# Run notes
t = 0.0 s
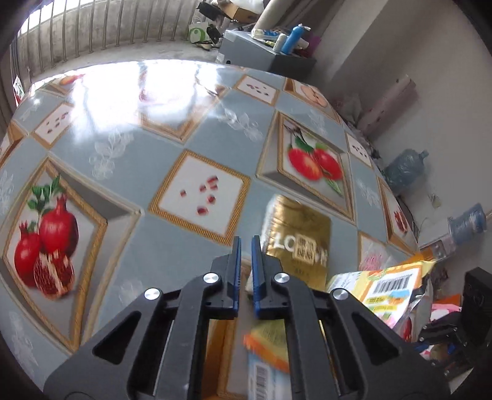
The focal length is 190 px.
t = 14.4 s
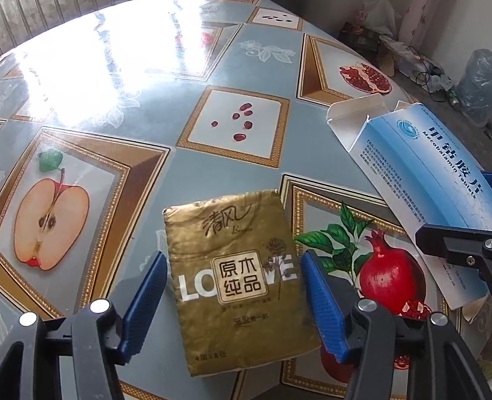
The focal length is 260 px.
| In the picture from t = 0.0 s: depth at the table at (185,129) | 6.8 inches |
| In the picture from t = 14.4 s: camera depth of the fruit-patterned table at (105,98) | 7.4 inches |
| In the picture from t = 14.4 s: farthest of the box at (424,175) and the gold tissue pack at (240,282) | the box |
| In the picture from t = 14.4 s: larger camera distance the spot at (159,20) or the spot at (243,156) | the spot at (159,20) |
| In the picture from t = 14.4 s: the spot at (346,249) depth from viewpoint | 5.3 inches |
